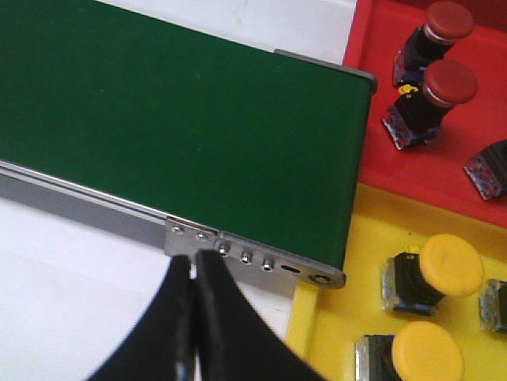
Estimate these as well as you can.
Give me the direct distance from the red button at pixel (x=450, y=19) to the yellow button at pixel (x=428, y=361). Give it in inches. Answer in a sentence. As the crow flies, the red button at pixel (x=450, y=19) to the yellow button at pixel (x=428, y=361) is 10.2 inches.
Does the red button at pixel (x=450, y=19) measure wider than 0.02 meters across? yes
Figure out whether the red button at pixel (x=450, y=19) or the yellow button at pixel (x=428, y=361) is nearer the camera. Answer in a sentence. Measured from the camera, the closer of the yellow button at pixel (x=428, y=361) and the red button at pixel (x=450, y=19) is the yellow button.
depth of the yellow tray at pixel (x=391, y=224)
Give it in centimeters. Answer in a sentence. The yellow tray at pixel (x=391, y=224) appears at a camera distance of 37.4 centimeters.
